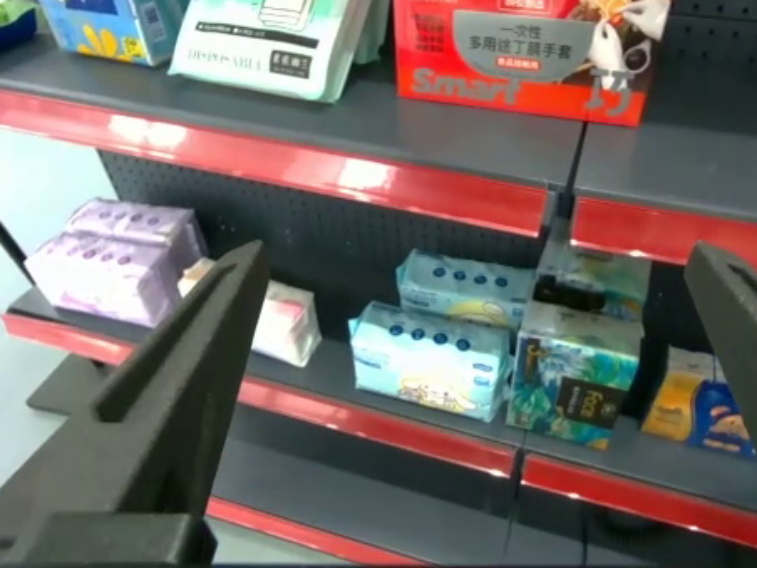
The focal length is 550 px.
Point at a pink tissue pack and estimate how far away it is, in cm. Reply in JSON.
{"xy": [102, 275], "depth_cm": 77.0}
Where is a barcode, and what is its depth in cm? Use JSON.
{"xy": [151, 15], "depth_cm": 55.9}
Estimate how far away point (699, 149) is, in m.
0.485
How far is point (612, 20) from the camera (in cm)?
45.8
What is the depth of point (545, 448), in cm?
71.9
